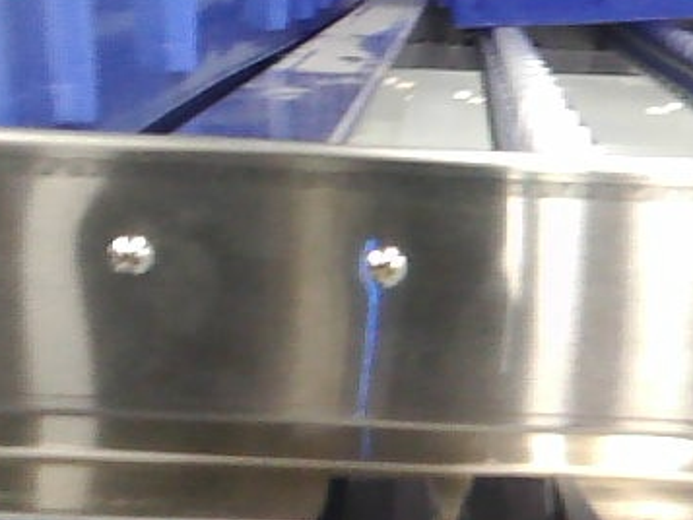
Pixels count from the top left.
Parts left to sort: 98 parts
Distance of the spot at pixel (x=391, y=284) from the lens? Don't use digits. twenty-one centimetres
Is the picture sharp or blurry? The picture is rather blurry, with little fine detail.
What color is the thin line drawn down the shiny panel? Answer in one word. Blue
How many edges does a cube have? Twelve edges
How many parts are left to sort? There are 98 parts left to sort.
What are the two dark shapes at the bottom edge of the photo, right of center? Probably the gripper's fingertips
